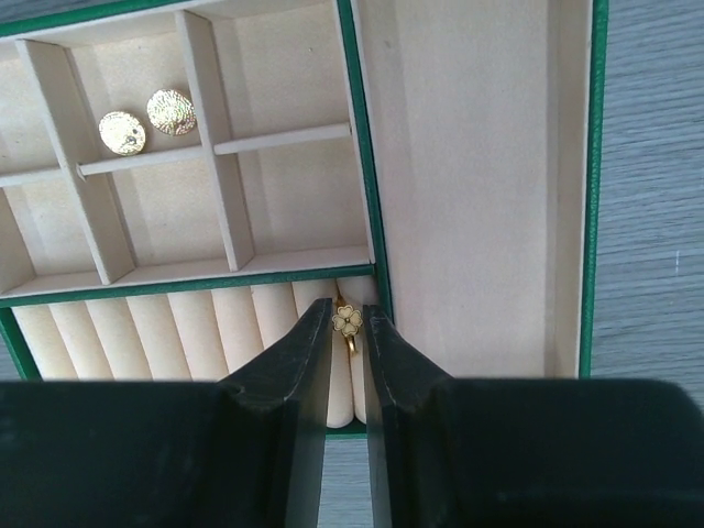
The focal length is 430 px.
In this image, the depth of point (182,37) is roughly 12.9 cm.
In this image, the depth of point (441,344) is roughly 16.7 cm.
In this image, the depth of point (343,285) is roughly 15.7 cm.
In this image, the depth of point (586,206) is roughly 13.3 cm.
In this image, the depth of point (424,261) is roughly 15.6 cm.
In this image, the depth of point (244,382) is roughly 8.0 cm.
